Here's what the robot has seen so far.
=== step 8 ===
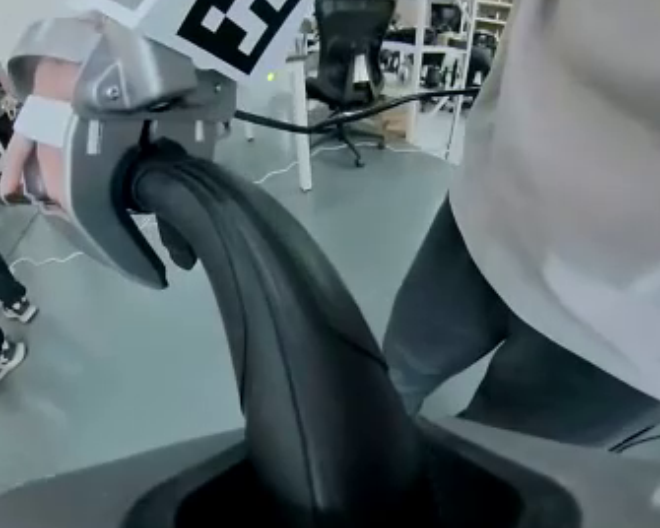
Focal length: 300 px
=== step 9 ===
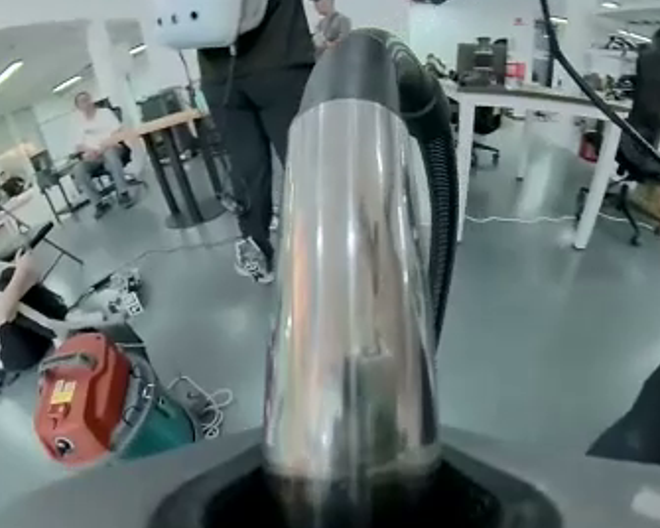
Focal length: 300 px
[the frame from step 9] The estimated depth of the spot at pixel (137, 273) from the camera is 153 cm.
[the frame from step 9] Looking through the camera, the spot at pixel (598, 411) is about 66 cm away.
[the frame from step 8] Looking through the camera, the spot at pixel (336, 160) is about 203 cm away.
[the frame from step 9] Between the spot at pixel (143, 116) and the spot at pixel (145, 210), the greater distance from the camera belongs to the spot at pixel (143, 116).
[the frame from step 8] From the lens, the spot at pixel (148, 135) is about 14 cm away.
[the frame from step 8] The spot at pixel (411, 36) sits 186 cm from the camera.
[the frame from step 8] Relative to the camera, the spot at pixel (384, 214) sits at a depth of 156 cm.
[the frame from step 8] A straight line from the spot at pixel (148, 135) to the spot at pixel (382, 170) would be 190 cm long.
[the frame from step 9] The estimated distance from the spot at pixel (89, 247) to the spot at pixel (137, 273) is 109 cm.
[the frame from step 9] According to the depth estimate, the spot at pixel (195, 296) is 138 cm from the camera.
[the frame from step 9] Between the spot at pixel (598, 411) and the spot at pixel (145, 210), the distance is 332 cm.
